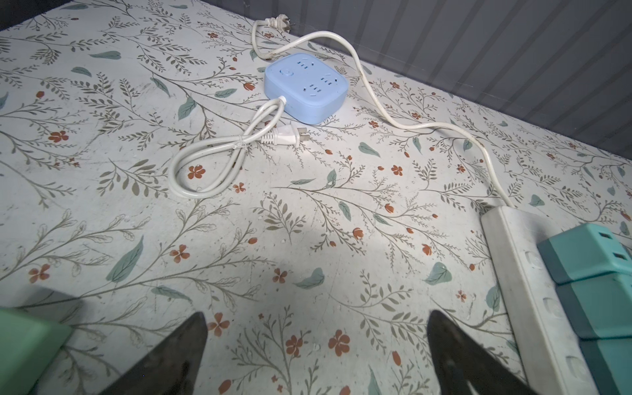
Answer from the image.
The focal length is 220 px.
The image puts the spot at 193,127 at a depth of 25.2 cm.
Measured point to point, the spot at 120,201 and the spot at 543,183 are 55.0 cm apart.
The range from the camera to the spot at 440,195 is 28.3 cm.
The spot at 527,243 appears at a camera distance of 23.2 cm.
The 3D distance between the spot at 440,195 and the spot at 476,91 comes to 32.5 cm.
